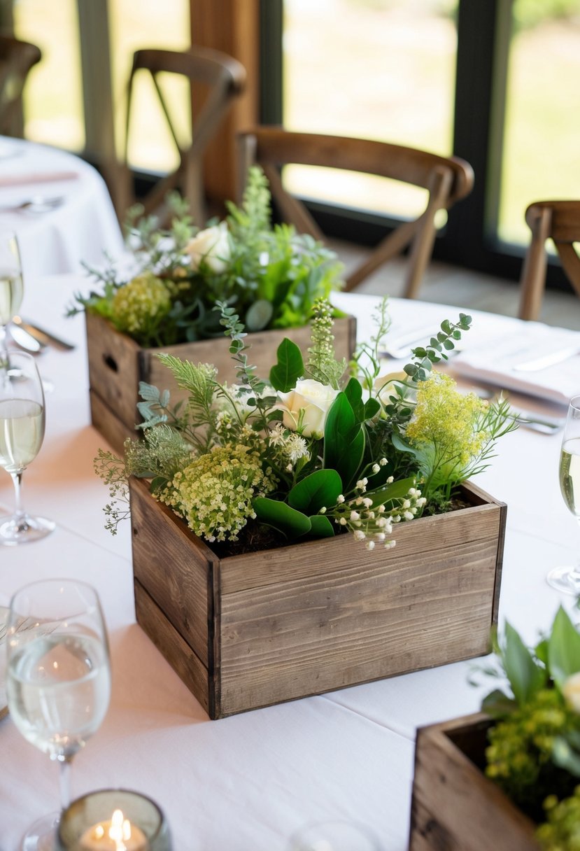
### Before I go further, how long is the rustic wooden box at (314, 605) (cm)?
It measures roughly 28.3 centimeters.

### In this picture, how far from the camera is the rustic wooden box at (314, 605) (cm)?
It's roughly 126.2 centimeters from the lens.

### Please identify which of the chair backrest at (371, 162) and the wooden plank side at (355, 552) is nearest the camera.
The wooden plank side, by the look of it.

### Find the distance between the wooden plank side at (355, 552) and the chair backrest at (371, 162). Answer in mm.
Approximately 1244 millimeters.

